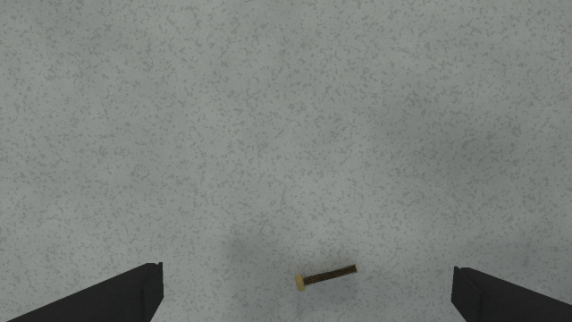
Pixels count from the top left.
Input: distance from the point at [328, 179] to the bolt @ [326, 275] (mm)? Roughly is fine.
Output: 48
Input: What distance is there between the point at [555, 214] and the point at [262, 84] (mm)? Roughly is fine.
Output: 159
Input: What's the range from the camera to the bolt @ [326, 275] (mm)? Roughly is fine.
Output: 211
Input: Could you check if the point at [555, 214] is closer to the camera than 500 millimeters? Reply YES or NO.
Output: YES
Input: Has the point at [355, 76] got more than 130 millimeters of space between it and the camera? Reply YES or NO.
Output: YES
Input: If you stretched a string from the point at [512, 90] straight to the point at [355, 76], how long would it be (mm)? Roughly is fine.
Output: 75
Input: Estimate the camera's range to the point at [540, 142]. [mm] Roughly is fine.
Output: 205
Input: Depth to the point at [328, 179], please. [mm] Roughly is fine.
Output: 207
